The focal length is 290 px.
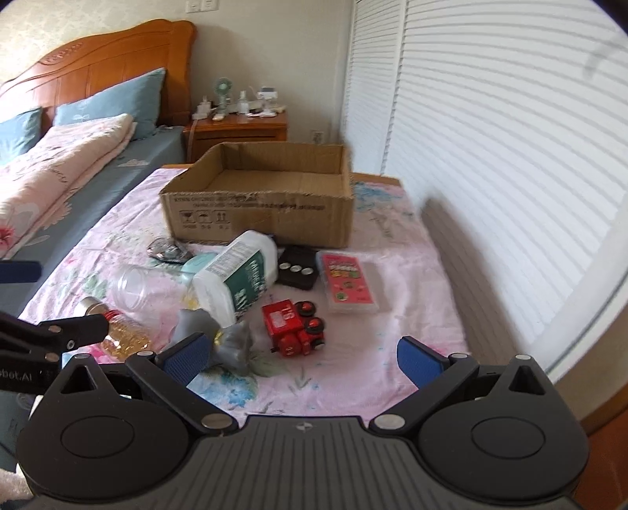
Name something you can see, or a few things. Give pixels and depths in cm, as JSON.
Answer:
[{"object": "red train", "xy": [292, 325], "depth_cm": 25.8}, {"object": "black remote", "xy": [298, 269], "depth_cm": 34.7}]

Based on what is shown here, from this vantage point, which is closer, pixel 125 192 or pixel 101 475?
pixel 101 475

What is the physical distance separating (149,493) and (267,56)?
1.740m

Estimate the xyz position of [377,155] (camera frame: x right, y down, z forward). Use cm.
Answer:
(27.0, -41.5, 100.0)

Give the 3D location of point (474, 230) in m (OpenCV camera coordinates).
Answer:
(0.321, -0.072, 0.482)

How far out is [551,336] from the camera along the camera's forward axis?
0.938 feet

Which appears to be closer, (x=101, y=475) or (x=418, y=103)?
(x=101, y=475)

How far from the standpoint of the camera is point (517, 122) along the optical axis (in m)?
0.325

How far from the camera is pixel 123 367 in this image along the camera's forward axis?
3.10 inches

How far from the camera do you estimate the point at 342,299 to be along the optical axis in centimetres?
30.4

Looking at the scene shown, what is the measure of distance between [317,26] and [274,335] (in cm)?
166.9

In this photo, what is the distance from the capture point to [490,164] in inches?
16.36

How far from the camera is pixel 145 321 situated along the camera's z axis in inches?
11.18

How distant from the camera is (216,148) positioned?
0.517 m

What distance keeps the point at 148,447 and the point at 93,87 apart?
1.848 meters

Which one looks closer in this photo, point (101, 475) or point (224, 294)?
point (101, 475)

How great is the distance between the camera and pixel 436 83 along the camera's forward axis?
0.532 metres

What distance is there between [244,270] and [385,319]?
154 millimetres
